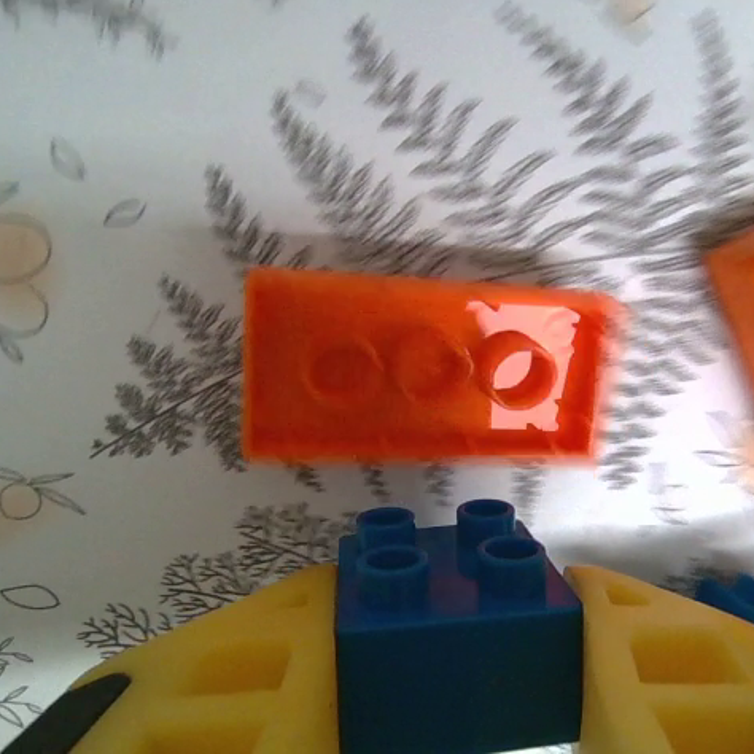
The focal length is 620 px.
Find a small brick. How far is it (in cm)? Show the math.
Position in the image: (457, 619)
Opposite edges: (336, 626), (582, 626)
Size in pixels = 582 − 336 = 246 px
True size ≈ 3.1 cm
Depth = focal length × true size / size in pixels = 620 × 3.1 / 246 = 7.8 cm
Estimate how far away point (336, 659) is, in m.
0.07
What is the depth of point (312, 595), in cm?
8.3
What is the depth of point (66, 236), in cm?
10.6
